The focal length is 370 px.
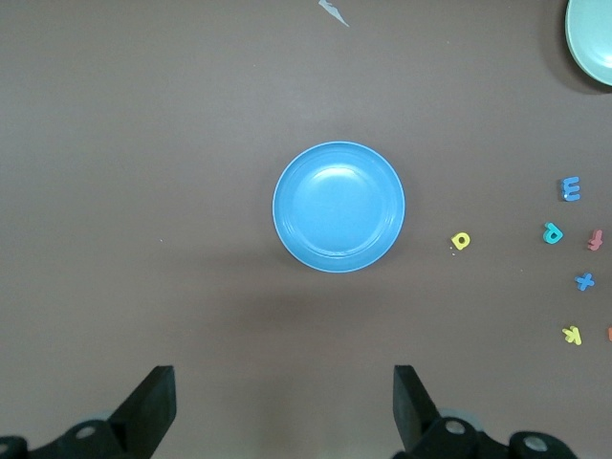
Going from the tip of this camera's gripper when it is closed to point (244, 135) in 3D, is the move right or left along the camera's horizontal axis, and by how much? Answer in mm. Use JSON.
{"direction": "left", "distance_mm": 87}

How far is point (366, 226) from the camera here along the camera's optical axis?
1.888ft

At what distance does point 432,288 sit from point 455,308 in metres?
0.053

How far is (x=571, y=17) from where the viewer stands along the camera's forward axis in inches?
20.39

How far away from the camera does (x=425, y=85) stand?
548 millimetres

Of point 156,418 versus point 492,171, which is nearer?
point 156,418

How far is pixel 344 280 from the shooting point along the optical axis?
1.966 feet

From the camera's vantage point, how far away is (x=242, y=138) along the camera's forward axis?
55.8 cm

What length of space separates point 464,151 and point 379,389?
1.366 ft

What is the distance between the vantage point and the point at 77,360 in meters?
0.619

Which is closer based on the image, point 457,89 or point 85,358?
point 457,89

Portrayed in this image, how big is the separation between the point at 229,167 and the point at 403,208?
27.0 cm

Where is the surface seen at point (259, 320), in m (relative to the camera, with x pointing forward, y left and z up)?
(0.609, 0.081, -0.143)

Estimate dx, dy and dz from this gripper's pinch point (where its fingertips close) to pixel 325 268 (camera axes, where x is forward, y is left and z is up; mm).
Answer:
(408, -36, 9)

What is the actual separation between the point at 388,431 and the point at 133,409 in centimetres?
63.8

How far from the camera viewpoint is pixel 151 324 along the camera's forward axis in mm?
609

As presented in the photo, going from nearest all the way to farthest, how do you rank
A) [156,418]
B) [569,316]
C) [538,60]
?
1. [156,418]
2. [538,60]
3. [569,316]

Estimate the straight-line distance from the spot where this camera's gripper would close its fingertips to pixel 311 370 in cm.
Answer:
49.2

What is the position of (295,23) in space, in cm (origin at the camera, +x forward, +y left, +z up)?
(53.1, 2.0, 30.3)

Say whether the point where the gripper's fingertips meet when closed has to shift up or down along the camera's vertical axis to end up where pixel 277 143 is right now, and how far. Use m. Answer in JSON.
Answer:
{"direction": "up", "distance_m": 0.198}

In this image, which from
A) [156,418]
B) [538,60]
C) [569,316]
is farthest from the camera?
[569,316]

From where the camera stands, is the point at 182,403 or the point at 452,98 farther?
the point at 182,403

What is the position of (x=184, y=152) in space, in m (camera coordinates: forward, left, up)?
(0.561, 0.190, 0.123)

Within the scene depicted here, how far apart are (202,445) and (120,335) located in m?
0.243

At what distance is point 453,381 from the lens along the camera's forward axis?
632mm

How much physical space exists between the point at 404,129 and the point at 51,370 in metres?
0.702

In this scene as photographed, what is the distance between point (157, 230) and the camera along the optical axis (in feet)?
1.908
